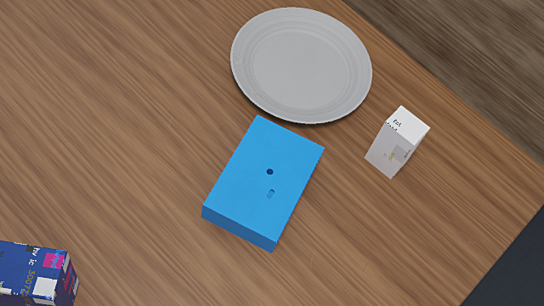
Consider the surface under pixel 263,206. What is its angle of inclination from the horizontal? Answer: 0 degrees
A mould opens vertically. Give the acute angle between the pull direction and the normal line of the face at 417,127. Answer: 0 degrees
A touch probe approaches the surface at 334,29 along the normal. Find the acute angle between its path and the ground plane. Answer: 60 degrees
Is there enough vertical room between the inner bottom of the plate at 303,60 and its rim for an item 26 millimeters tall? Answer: no
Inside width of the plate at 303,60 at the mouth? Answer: 181 millimeters
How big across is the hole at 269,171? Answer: 8 millimeters
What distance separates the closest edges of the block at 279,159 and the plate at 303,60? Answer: 19 millimeters
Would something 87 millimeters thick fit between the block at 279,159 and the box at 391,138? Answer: no
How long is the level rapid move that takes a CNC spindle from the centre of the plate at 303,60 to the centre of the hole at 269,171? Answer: 178 millimeters
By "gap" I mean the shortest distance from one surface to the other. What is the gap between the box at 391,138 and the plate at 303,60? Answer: 48 millimeters
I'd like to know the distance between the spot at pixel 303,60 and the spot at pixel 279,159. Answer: 177 millimeters
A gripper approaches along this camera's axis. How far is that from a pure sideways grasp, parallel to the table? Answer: 60 degrees
